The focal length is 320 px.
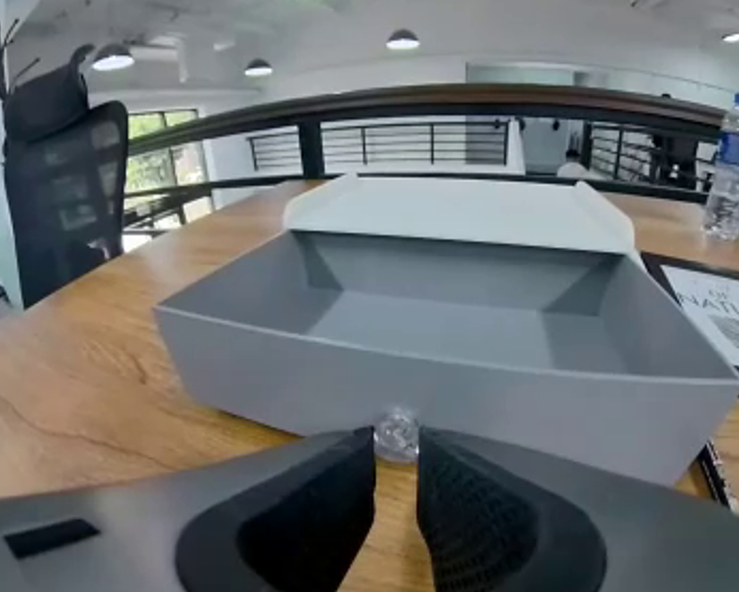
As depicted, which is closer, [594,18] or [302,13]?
[594,18]

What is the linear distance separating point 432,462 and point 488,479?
0.094ft

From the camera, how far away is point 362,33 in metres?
4.749

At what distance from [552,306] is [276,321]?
192 millimetres

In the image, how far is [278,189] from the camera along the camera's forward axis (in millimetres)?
748

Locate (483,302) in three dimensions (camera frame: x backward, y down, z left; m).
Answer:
(-0.225, 0.005, -0.083)

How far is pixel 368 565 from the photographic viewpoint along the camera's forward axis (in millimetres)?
101

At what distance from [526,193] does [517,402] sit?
8.77 inches

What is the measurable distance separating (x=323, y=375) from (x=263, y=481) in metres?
0.059

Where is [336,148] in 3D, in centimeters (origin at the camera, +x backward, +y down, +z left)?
(-627.2, -304.2, 72.5)

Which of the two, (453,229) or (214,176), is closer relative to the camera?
(453,229)

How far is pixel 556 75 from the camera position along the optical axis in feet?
15.066

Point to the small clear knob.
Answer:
(396, 434)

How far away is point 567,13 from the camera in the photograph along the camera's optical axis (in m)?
3.519

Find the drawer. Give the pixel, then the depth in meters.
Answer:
(445, 345), 0.188 meters

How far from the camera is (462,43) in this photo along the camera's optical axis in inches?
175.54

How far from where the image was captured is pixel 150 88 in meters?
4.178

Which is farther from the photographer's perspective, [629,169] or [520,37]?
[520,37]

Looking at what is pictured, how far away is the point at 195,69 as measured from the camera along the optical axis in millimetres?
4226
